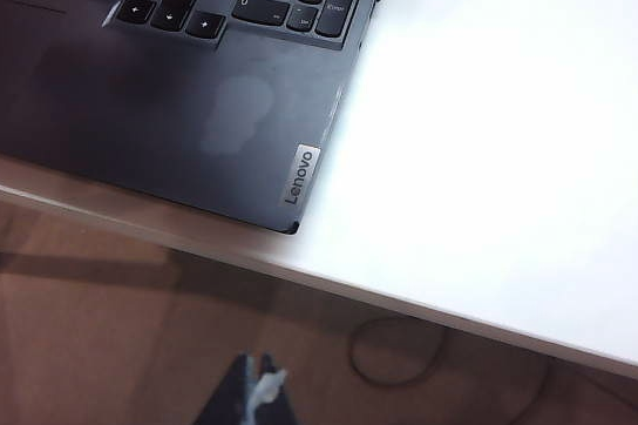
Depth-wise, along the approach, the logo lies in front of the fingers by fourteen centimetres.
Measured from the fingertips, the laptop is twenty-three centimetres away.
